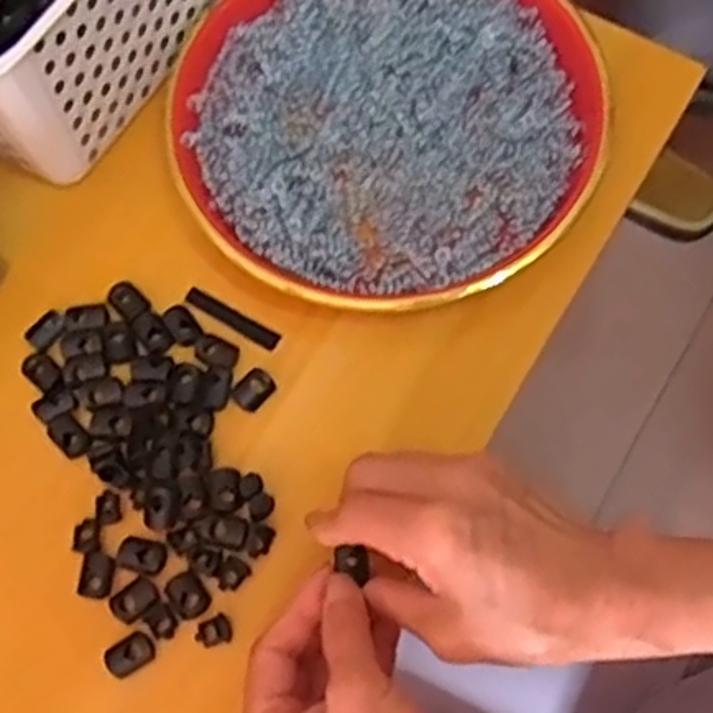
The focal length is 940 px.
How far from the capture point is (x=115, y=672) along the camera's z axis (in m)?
0.41

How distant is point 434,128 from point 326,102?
59 millimetres

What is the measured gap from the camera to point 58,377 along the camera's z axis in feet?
1.52

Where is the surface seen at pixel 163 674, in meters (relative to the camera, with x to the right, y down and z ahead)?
(-0.084, 0.138, 0.412)

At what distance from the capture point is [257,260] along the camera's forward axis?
1.490 feet

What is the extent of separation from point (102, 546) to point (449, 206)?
0.756ft

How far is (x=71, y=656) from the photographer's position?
416mm

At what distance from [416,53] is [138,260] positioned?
0.18m

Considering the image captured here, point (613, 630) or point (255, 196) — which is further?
point (255, 196)

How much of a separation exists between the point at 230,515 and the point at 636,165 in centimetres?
26.9

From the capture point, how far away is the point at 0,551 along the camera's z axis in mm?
436

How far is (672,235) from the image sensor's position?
0.96 m

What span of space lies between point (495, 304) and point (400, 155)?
93mm

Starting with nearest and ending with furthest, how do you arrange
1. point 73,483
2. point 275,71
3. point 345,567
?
point 345,567 → point 73,483 → point 275,71

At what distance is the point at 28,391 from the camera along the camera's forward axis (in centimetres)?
46.1

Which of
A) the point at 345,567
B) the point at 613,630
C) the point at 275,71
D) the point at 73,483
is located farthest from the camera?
the point at 275,71

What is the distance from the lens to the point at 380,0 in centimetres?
50.5

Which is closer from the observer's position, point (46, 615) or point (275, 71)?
point (46, 615)

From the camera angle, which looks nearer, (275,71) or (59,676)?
(59,676)

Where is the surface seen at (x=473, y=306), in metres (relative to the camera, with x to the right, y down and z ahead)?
(0.057, -0.024, 0.450)

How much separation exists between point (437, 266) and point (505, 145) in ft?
0.25

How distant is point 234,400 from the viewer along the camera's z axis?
452 mm

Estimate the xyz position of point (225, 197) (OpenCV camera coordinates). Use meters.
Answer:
(-0.065, -0.079, 0.474)
